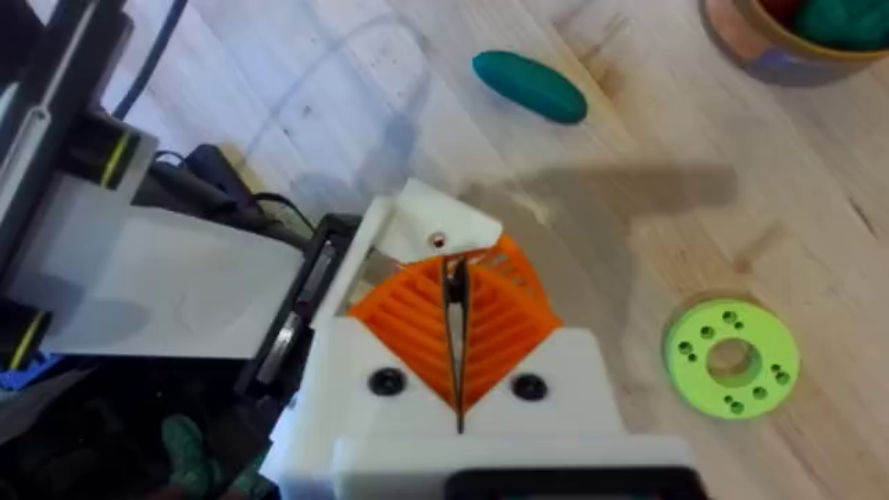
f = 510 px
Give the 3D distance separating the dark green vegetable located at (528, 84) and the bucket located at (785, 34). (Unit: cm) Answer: roughly 15.5 centimetres
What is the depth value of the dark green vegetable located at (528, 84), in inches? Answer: That's 14.4 inches.
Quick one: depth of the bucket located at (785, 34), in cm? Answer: Maybe 27.3 centimetres.
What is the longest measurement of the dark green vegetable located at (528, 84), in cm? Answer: About 9.4 centimetres, I think.
